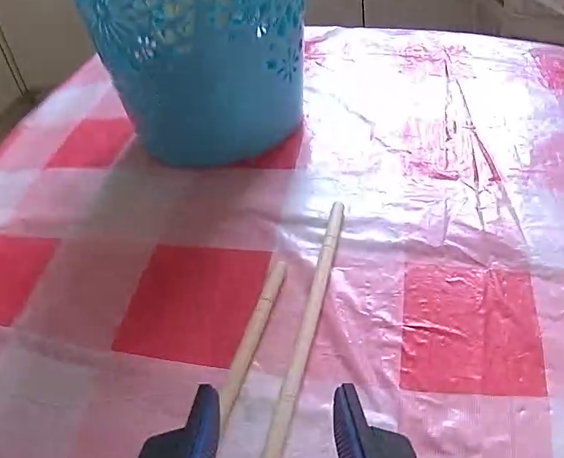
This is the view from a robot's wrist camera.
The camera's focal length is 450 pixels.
In camera coordinates, the surface at (541, 74) has a depth of 11.2 in.
From the lens, the longer chopstick seen at (279, 421) is about 5.4 in away.
The front-to-back separation from the shorter chopstick seen at (256, 327) back to the surface at (311, 182) is 2.3 in.
Along the camera's viewing axis, the surface at (9, 70) is 48.9 in out.
Seen from the camera, the surface at (260, 198) lies at a depth of 8.5 in.
The distance between the camera and the surface at (238, 432) comes out to 5.3 in.
The actual distance between the surface at (260, 198) and the shorter chopstick seen at (256, 327) is close to 2.9 in.
